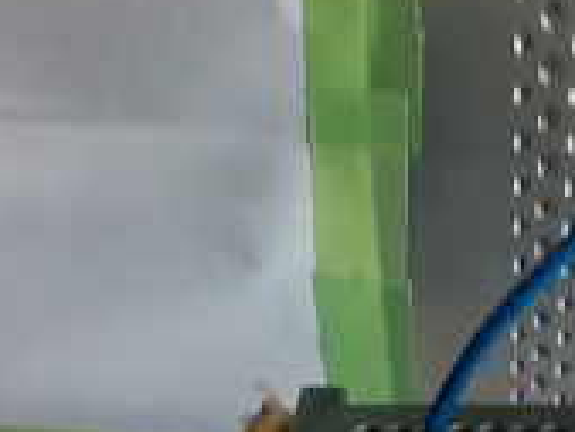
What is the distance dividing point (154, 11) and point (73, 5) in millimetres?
32

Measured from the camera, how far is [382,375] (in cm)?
47.7

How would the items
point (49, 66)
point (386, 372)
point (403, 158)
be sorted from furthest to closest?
1. point (386, 372)
2. point (49, 66)
3. point (403, 158)

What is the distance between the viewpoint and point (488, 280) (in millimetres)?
427

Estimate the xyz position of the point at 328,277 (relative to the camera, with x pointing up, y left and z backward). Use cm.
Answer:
(-2.6, -1.7, -44.7)

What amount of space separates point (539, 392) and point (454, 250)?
92mm

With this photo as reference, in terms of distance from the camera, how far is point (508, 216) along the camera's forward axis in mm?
404

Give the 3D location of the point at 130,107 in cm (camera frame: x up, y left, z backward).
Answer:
(4.2, 6.1, -42.5)

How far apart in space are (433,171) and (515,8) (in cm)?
7.6

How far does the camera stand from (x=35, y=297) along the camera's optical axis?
0.51 m

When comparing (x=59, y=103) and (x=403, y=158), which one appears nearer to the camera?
(x=403, y=158)

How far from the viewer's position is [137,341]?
509mm

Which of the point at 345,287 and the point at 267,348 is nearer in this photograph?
the point at 345,287

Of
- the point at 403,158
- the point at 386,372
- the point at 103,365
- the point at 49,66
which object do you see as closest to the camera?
the point at 403,158

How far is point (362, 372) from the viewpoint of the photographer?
47.9cm

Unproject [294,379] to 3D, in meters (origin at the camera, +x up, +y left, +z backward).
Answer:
(-0.079, -0.003, -0.494)

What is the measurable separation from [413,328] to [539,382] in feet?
0.22

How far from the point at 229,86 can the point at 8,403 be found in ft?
0.83

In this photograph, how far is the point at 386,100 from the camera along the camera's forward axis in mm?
386

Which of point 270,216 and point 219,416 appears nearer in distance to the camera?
point 270,216

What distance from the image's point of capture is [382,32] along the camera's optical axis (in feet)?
1.21

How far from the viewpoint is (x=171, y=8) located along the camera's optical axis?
391 millimetres

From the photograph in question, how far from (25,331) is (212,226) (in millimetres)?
137
